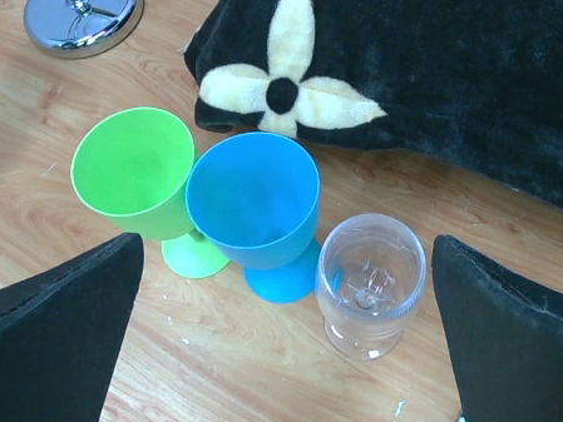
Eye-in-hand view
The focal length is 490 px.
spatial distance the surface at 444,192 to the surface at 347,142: 15.3 cm
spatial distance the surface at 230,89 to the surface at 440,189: 22.8 cm
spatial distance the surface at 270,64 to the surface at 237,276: 19.7 cm
